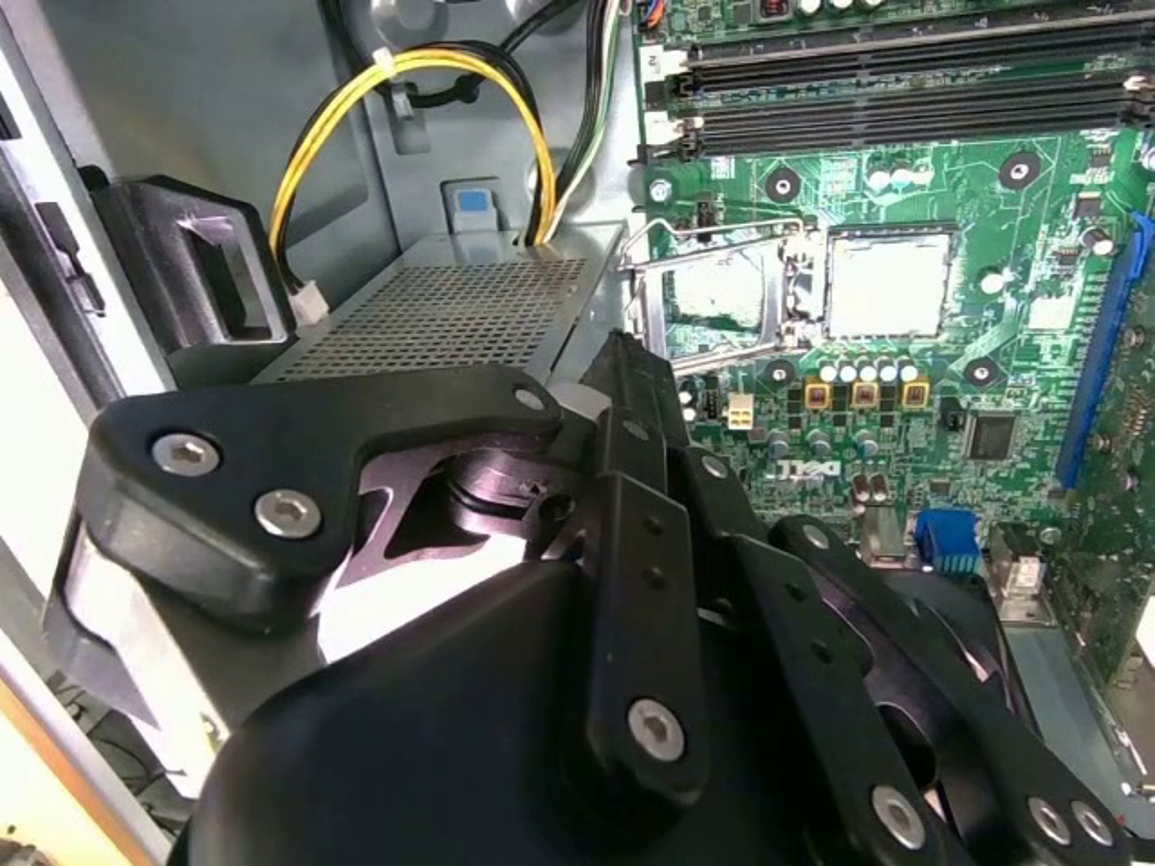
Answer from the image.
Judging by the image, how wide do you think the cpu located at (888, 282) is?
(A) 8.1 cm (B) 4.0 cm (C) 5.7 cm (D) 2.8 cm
(B)
